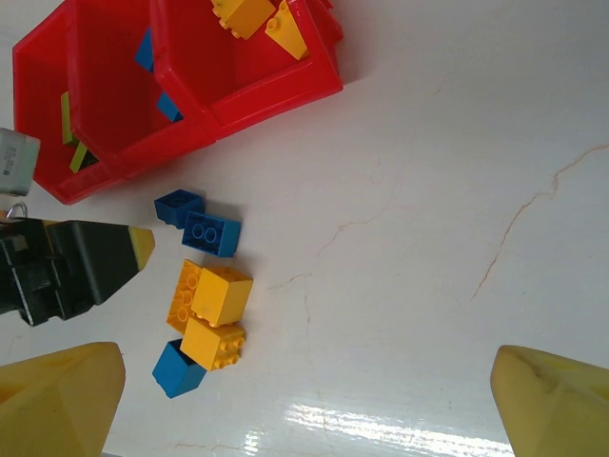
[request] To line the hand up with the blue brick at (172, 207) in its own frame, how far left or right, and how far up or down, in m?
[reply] Move the gripper 0.122m to the left and 0.063m down.
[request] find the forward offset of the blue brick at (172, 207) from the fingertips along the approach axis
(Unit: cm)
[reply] The blue brick at (172, 207) is 24.3cm ahead.
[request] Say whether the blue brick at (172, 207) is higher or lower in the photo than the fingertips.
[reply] The blue brick at (172, 207) is higher in the photo.
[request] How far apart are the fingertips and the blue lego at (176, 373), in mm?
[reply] Estimated at 268mm.
